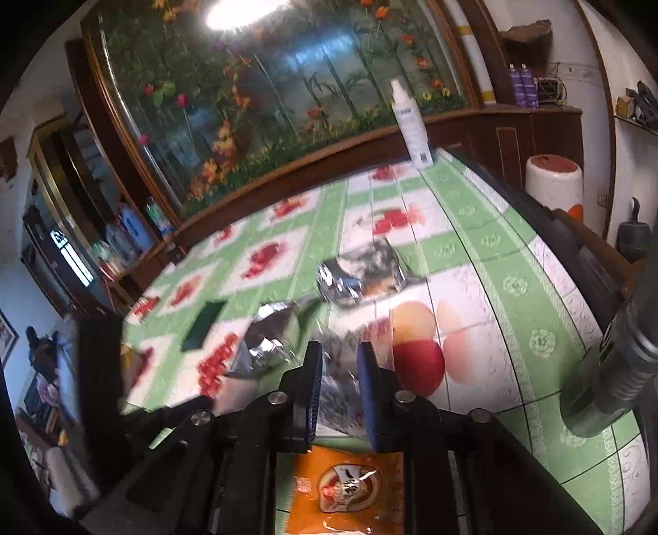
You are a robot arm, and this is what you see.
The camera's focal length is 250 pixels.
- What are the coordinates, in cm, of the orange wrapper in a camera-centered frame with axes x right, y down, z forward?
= (0.3, 11.6, 10.7)
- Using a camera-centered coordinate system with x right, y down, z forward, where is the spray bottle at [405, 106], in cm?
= (11.9, -30.1, 34.3)
